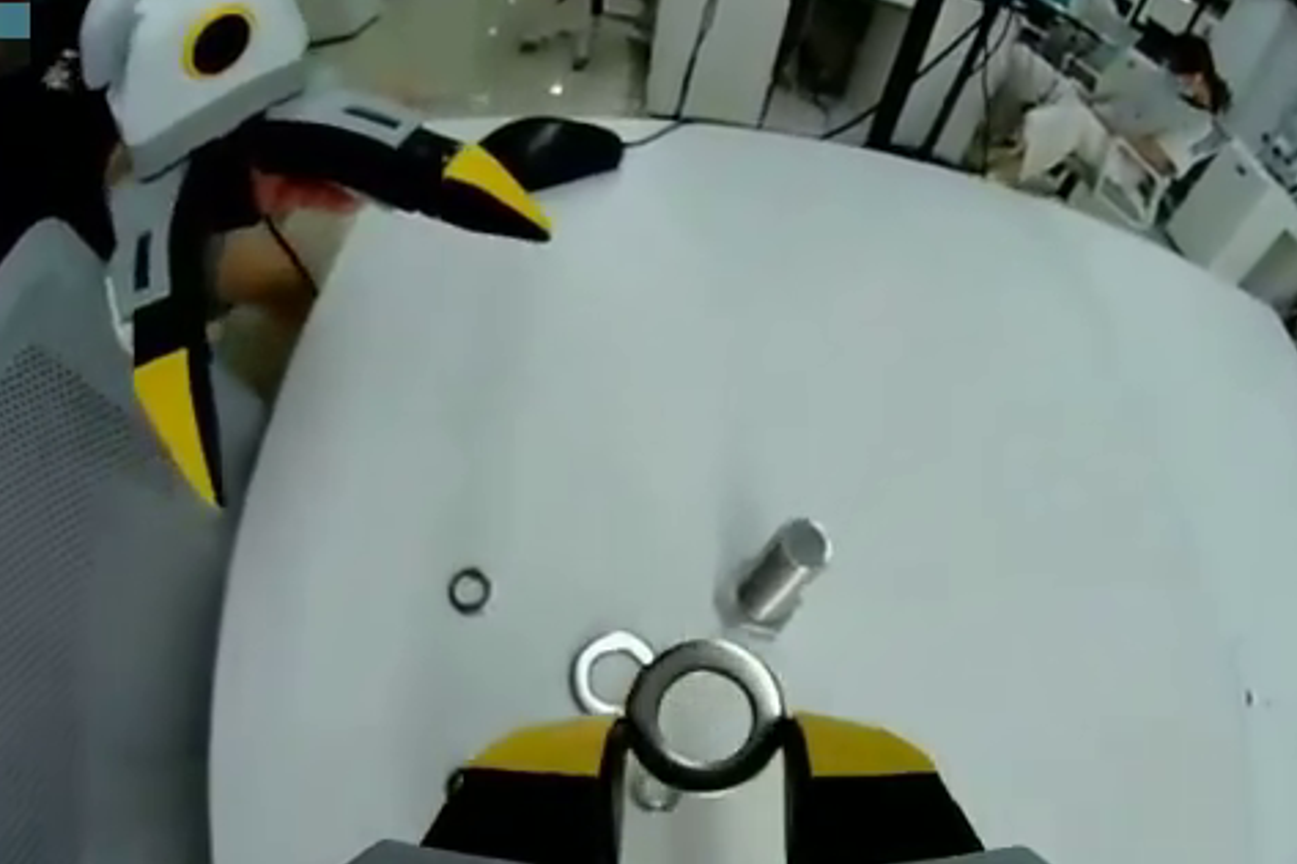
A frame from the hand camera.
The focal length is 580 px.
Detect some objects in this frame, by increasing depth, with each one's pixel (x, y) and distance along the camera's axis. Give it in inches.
1. metal bolt: [769, 591]; 7.6 in
2. small metal ring: [618, 643]; 8.6 in
3. small metal ring: [470, 591]; 8.6 in
4. black computer mouse: [541, 154]; 12.9 in
5. office swivel chair: [1125, 190]; 54.1 in

